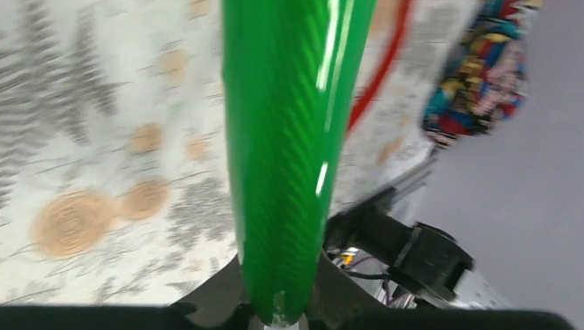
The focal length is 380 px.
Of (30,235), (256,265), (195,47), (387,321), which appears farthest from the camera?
(195,47)

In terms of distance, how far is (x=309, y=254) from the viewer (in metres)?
0.073

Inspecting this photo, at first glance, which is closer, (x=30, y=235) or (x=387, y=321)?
(x=387, y=321)

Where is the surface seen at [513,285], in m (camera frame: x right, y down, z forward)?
(0.448, 0.244, 0.750)

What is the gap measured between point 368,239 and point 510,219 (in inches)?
14.92

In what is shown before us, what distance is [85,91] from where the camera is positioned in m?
0.168

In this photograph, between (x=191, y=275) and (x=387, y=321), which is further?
(x=191, y=275)

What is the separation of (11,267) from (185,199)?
102 mm

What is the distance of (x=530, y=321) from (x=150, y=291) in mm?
271

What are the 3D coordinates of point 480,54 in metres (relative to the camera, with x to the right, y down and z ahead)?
(0.264, -0.155, 0.537)

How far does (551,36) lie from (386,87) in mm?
394

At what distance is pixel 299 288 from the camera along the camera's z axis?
7.7cm

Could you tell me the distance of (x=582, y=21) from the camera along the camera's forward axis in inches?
23.62

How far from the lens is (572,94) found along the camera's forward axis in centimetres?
62.8

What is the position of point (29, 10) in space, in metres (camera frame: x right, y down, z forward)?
(-0.096, -0.057, 0.139)

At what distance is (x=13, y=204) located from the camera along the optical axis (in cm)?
16.3

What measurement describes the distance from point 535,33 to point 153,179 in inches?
26.81

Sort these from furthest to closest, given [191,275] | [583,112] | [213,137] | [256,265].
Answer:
1. [583,112]
2. [191,275]
3. [213,137]
4. [256,265]

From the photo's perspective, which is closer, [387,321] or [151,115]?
[387,321]

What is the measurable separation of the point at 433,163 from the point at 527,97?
0.203 metres

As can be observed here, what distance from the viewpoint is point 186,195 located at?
24.9 cm

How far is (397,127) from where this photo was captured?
1.717 ft

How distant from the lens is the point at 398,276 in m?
0.482
